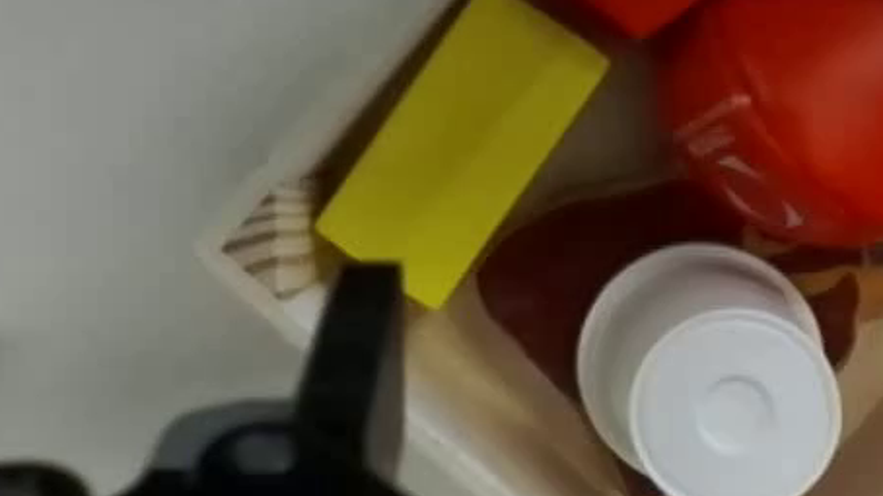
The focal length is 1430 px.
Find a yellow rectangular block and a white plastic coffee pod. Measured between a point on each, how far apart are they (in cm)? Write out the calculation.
Yellow rectangular block: at (471, 131), depth ≈ 27.5 cm
White plastic coffee pod: at (736, 399), depth ≈ 24.7 cm
Offset in the image plane ≈ 6.6 cm
Depth offset = 27.5 − 24.7 = 2.8 cm
Straight-line distance = √(offset in the image plane² + depth offset²) = √(6.6² + 2.8²) = 7.2 cm
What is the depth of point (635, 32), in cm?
26.3
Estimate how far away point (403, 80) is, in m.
0.295
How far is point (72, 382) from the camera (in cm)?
31.2
